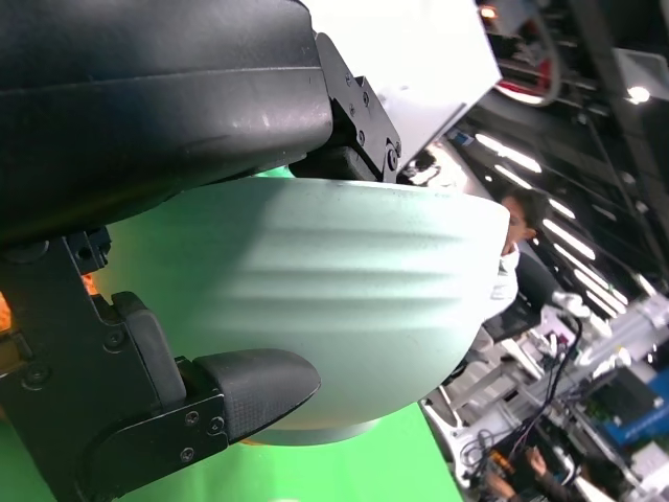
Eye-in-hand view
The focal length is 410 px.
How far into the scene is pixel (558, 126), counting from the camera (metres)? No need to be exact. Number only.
4.54
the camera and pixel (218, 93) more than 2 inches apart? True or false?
true
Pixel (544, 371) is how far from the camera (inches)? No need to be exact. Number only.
102
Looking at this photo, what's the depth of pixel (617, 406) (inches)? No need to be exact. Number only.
114
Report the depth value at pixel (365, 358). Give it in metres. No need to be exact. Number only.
0.12
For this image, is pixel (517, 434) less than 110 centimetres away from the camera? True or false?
false
